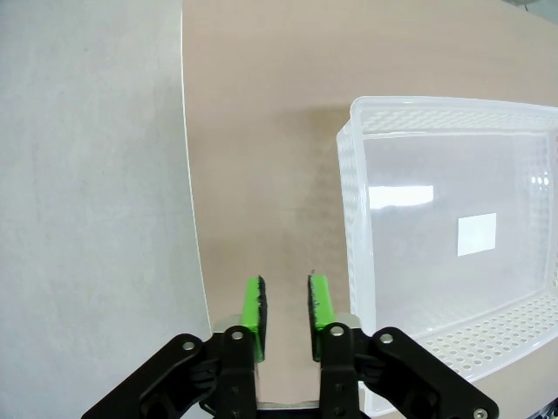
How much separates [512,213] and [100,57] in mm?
1317

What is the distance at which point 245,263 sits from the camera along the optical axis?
9.54 inches

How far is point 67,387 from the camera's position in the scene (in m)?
1.129

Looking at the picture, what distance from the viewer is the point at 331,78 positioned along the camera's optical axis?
23.1cm

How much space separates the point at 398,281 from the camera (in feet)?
0.833

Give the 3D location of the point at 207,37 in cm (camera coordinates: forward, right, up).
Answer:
(22.0, -5.6, 13.9)

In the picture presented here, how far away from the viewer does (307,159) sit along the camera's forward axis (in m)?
0.237

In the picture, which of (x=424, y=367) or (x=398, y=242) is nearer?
(x=424, y=367)

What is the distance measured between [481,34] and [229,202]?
296mm

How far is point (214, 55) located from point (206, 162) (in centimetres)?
8.5

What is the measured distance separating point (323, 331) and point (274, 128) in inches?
6.25

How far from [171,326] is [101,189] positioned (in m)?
0.580

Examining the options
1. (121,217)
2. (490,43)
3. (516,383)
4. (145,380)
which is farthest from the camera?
(121,217)

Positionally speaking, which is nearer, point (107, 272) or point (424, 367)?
point (424, 367)

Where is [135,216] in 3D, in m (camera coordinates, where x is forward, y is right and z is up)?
(1.067, -0.516, -0.011)

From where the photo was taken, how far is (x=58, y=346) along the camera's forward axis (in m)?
1.102

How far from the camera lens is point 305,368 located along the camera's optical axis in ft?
0.844

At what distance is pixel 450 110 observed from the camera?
0.178m

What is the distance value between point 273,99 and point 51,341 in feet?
4.948

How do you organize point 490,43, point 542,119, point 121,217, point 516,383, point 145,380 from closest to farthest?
point 145,380, point 542,119, point 490,43, point 516,383, point 121,217

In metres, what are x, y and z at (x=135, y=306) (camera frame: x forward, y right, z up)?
(1.107, -0.554, -0.360)

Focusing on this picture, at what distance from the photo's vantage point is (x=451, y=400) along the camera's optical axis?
77mm

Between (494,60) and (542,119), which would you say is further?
(494,60)
